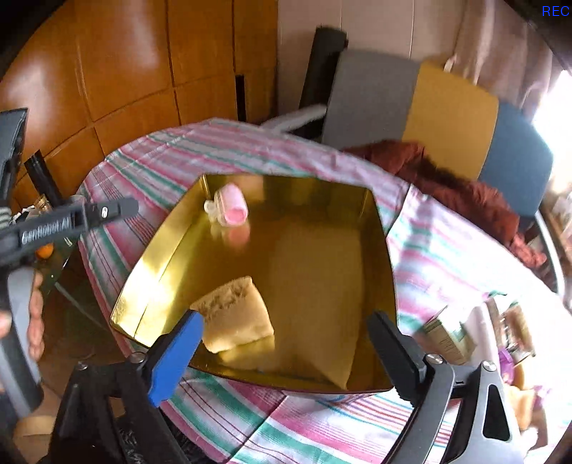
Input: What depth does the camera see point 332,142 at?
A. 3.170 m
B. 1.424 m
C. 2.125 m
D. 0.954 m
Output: D
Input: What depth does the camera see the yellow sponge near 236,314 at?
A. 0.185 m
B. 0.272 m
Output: A
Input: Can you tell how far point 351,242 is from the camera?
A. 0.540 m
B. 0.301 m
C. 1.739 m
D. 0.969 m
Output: B
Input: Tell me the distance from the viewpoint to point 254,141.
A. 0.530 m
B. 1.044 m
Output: A
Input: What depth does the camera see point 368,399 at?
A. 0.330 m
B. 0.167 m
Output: B
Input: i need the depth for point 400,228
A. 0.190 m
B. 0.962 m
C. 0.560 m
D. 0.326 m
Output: D
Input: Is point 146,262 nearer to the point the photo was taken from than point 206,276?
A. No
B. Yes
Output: B
